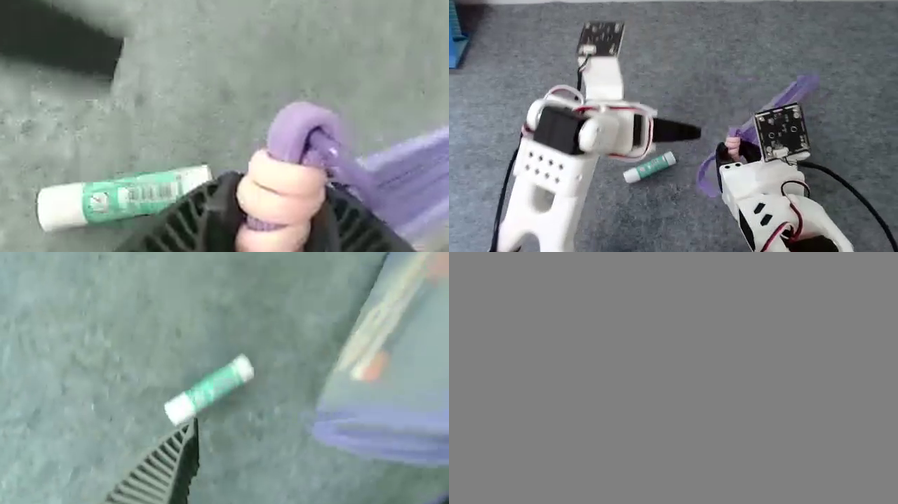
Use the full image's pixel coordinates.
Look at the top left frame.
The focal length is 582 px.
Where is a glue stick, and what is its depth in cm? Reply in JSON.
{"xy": [123, 197], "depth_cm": 27.8}
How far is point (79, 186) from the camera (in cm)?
27.9
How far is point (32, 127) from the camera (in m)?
0.309
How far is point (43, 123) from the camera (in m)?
0.310
